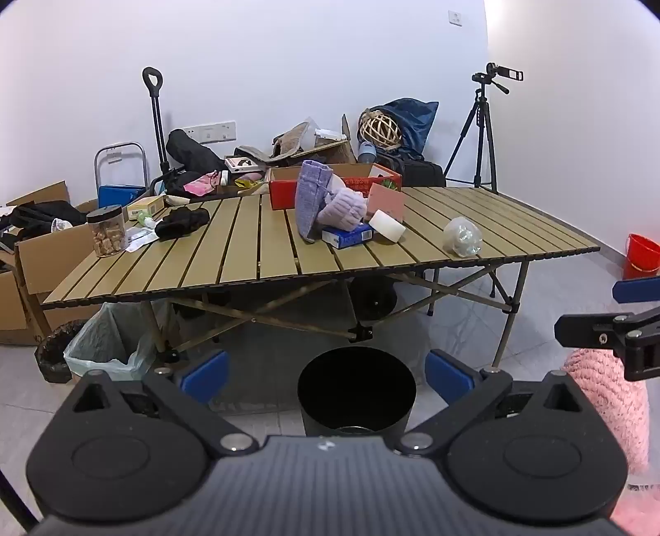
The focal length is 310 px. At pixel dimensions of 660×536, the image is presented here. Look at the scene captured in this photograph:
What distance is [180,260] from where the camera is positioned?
1.626 ft

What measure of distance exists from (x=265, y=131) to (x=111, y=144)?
80.6 centimetres

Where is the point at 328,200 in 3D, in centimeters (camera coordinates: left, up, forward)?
(0.0, 12.5, 50.2)

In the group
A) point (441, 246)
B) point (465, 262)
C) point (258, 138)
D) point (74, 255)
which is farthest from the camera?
point (258, 138)

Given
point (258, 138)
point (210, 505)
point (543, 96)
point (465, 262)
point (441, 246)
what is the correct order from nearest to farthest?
point (210, 505)
point (465, 262)
point (441, 246)
point (258, 138)
point (543, 96)

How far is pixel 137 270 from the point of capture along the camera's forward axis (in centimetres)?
47.1

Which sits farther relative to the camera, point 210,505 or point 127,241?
point 127,241

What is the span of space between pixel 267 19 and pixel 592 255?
2.571m

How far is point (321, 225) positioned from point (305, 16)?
1.286m

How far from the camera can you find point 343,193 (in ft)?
1.562

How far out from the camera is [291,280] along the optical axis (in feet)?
1.423

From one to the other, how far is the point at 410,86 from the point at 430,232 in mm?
1190

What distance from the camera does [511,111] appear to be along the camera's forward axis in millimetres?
2099

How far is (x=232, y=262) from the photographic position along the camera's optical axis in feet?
1.578

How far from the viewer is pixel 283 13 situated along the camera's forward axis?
3.467 ft

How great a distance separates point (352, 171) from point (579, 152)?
78.66 inches

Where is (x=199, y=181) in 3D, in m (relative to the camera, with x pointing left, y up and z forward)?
(0.481, 0.353, 1.045)

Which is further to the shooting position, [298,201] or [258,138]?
[258,138]

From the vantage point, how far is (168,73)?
1083mm

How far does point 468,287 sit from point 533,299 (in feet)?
1.120

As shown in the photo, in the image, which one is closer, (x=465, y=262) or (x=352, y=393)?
(x=465, y=262)

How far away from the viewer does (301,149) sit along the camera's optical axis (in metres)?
1.054

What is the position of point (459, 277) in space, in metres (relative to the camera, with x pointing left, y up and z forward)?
(-0.656, -0.006, 1.443)
